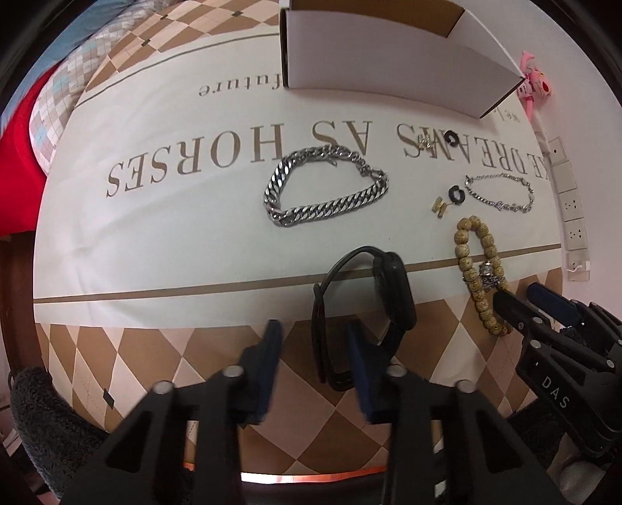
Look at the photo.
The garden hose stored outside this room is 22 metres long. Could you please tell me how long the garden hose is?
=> 22 metres
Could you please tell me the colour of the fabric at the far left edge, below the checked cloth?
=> The fabric is red.
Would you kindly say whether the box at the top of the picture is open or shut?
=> The box is open.
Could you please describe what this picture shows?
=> A table with a printed cover holds a chain bracelet, a beaded bracelet, a watch-like band, some small jewellery and a box, with dark gripper jaws in the foreground.
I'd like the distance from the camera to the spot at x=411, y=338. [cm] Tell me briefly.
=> Somewhere near 13.4 centimeters.
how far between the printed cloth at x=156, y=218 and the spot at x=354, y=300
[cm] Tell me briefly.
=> Best guess: 13.5 centimeters.
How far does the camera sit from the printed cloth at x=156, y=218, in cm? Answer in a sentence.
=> The camera is 12.9 centimeters from the printed cloth at x=156, y=218.
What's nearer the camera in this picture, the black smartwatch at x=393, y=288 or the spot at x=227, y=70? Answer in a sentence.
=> It looks like the black smartwatch at x=393, y=288 is nearer.
